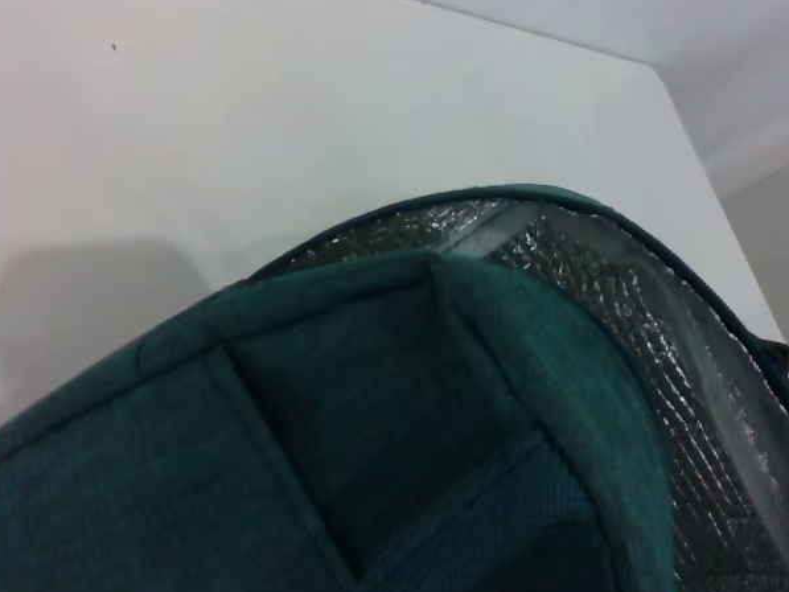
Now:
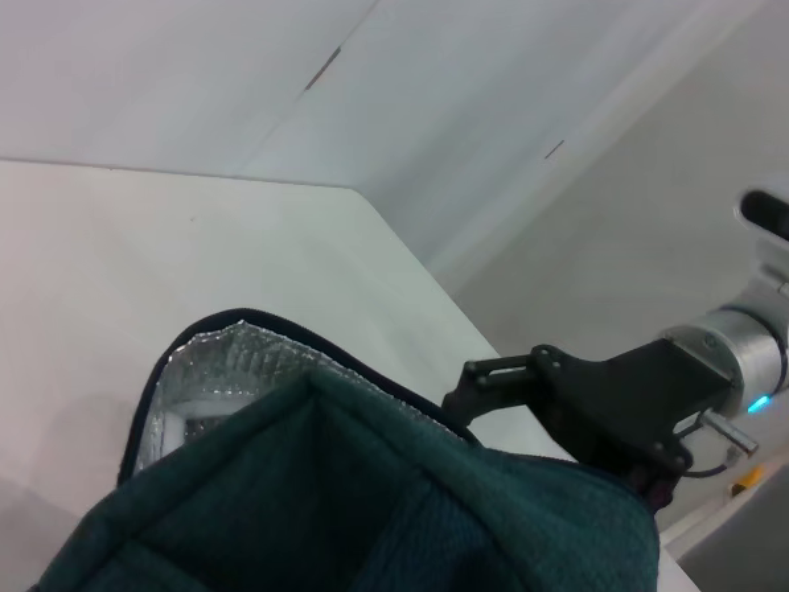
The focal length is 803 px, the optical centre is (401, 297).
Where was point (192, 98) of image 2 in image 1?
out of view
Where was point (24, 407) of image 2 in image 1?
[308, 216]
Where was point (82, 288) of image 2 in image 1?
[375, 117]
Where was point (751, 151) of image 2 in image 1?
out of view
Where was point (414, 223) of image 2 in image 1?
[703, 116]
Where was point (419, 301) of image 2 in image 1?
[686, 203]
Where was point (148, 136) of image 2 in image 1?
out of view
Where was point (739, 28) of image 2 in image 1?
out of view
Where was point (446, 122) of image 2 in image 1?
[779, 12]
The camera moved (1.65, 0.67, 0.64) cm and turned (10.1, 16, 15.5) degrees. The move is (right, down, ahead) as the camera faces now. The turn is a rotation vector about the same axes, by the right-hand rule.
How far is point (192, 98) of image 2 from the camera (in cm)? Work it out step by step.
Match in image 1: out of view, so can't triangulate
Depth: about 56.5 cm
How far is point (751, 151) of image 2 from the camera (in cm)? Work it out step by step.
Match in image 1: out of view, so can't triangulate
Depth: about 158.5 cm
